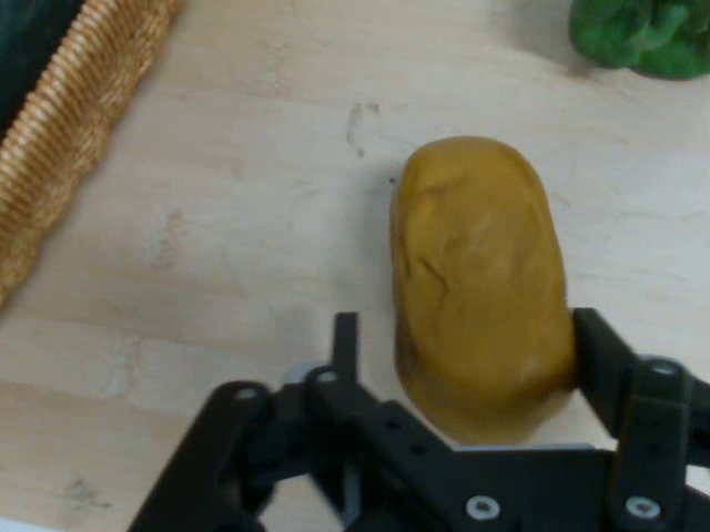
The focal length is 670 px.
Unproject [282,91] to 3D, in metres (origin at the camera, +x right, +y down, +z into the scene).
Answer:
(-0.028, -0.067, 0.257)

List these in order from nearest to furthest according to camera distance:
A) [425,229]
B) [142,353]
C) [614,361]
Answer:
[614,361] < [425,229] < [142,353]

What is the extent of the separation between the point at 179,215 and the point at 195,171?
0.059ft

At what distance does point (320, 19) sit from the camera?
0.266 m

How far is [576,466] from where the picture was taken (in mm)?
113

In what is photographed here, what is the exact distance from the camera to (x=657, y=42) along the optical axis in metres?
0.236

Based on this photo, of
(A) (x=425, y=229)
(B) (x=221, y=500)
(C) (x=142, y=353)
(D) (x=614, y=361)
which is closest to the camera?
(B) (x=221, y=500)

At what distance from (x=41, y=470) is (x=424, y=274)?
0.483 ft

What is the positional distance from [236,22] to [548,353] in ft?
0.590

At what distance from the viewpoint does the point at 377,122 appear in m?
0.252

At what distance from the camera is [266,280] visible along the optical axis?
9.36 inches

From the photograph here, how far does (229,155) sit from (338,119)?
0.043 m

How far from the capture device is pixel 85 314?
23.8 centimetres

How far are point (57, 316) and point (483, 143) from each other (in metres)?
0.158

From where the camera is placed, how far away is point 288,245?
9.48 inches

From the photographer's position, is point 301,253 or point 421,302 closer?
point 421,302

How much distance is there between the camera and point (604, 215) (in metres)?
0.239

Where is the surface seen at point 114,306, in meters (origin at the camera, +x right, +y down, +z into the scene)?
(-0.085, 0.015, 0.238)

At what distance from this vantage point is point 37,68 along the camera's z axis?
0.213 meters

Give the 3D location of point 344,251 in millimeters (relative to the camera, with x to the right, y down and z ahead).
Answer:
(-4, -5, 239)

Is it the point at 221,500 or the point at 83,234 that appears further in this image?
the point at 83,234

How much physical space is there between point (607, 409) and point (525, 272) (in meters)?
0.041

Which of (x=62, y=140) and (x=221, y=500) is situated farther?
(x=62, y=140)
